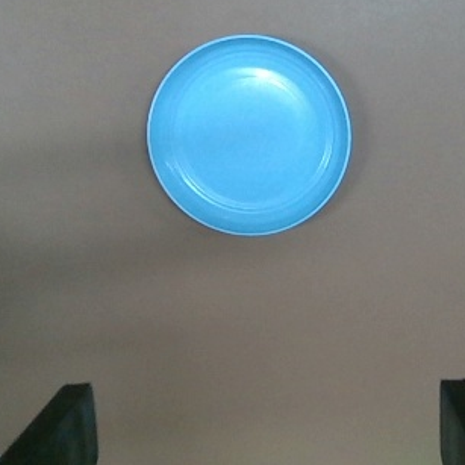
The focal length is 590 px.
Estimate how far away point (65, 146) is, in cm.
59.3
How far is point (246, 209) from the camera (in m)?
0.600
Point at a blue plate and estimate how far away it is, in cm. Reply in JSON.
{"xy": [249, 129], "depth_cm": 58.7}
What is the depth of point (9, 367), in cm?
64.8
